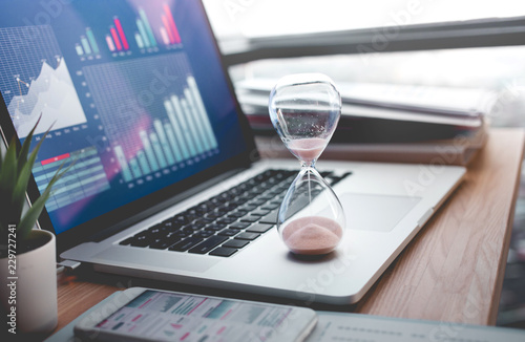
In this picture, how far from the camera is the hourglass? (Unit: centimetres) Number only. 66.0
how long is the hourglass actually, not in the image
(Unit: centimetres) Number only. 15.1
